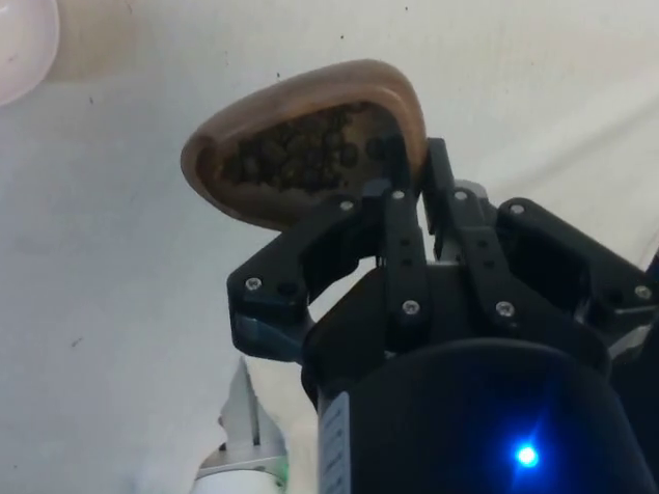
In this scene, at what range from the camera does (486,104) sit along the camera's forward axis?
488mm

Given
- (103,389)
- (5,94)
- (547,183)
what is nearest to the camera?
(5,94)

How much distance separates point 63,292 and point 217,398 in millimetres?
210

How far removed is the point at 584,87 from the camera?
494mm

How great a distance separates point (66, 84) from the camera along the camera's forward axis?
422 mm

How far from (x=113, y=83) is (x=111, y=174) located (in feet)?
0.241

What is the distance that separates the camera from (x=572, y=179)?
55.5cm

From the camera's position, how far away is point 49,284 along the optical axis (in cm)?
53.0

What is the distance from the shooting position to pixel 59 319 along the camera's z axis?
1.830ft

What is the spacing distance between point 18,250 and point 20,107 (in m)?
0.128

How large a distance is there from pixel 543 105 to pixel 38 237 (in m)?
0.406

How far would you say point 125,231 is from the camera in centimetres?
50.8

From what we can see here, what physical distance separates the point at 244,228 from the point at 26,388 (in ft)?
0.914

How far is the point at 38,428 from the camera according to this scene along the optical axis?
2.136 feet

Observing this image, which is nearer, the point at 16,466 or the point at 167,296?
the point at 167,296

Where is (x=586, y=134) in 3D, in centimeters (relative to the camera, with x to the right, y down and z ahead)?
(21.2, -9.3, 52.5)

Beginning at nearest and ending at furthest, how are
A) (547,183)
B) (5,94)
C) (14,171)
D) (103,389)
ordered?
(5,94), (14,171), (547,183), (103,389)

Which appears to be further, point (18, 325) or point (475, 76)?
point (18, 325)

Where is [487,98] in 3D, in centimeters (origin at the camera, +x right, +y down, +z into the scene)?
(12.0, -11.3, 48.4)

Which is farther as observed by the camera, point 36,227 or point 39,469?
point 39,469

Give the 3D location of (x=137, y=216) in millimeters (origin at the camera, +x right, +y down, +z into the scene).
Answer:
(-151, -24, 500)

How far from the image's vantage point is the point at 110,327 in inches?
22.65

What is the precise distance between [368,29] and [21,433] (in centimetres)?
53.0
